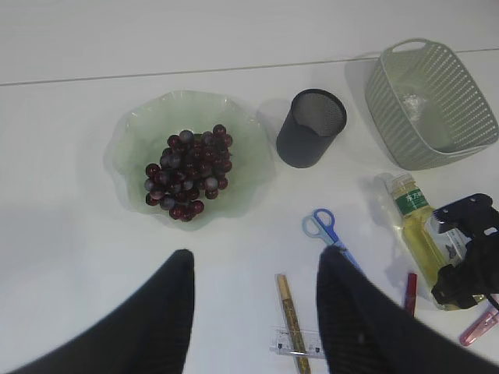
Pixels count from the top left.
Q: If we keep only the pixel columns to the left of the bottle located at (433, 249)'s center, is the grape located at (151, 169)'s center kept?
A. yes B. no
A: A
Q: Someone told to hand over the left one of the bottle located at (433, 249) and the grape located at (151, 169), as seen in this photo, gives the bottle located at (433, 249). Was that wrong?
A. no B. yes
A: B
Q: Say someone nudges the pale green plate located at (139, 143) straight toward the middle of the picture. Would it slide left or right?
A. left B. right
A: B
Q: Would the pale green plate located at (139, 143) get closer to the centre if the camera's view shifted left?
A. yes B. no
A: A
